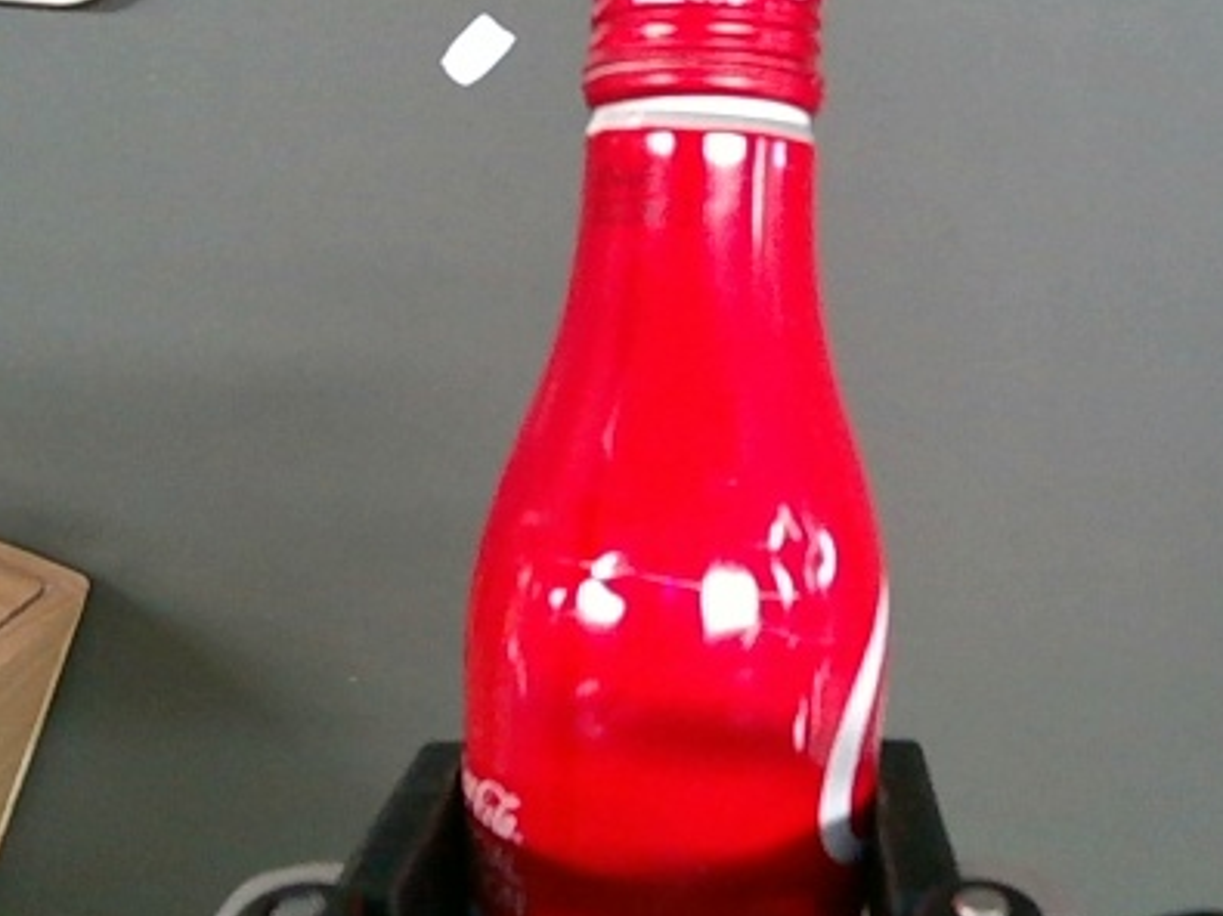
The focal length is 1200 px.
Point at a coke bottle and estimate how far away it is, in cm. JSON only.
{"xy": [676, 608], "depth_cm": 12.5}
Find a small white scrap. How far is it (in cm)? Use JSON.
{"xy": [484, 41], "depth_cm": 51.0}
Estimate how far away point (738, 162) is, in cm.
13.2
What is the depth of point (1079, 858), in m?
0.639
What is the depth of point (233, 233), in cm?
52.8
